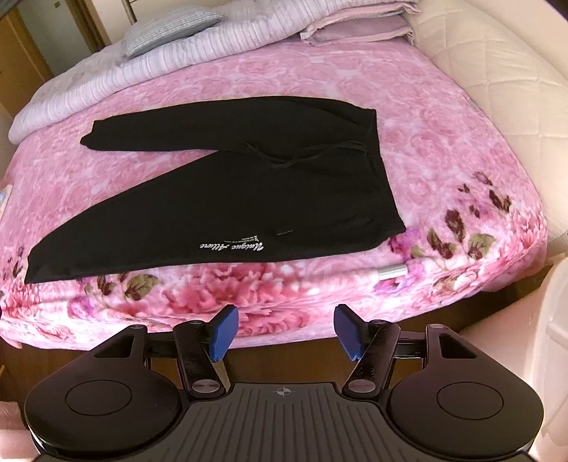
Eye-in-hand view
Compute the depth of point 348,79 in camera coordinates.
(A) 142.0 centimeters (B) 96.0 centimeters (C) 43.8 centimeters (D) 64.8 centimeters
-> (D) 64.8 centimeters
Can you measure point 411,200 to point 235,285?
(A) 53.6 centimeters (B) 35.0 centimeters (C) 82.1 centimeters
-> (B) 35.0 centimeters
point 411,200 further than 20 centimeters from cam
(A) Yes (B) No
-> (A) Yes
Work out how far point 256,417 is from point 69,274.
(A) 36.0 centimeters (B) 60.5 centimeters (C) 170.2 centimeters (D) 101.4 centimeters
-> (B) 60.5 centimeters
